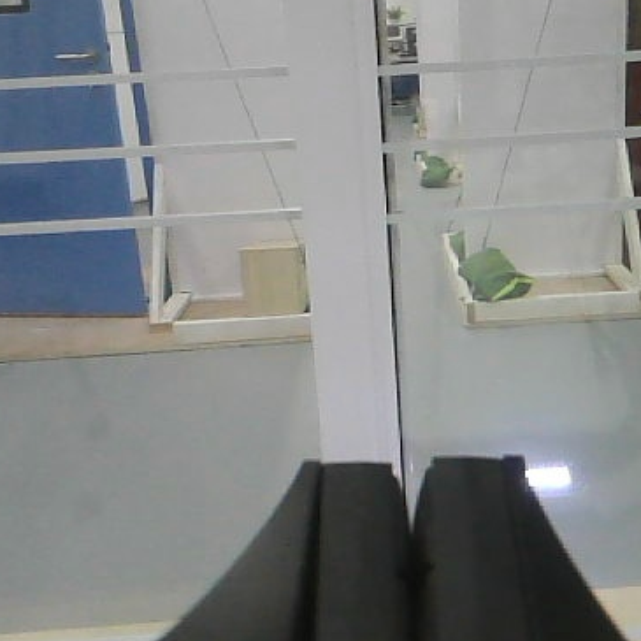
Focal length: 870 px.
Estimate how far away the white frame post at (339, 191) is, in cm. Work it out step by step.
True size ≈ 7.7 cm
Endpoints: (301, 194), (383, 188)
Size in the image = sqrt((383 - 301)^2 + (194 - 188)^2) = 82 px
Distance = focal length * true size / size in the image = 870 * 7.7 / 82 = 81.7 cm
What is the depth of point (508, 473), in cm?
10.9
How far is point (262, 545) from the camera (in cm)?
9.8
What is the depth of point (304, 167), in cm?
80.2
